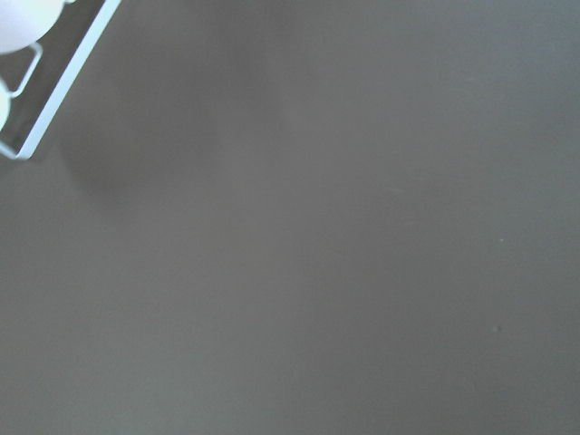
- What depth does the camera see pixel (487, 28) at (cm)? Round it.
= 31
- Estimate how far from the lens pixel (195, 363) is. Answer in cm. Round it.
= 35
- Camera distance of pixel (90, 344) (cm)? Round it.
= 35
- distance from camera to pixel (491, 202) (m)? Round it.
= 0.32
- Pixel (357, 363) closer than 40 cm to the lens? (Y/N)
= Y.
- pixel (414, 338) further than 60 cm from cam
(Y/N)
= N.
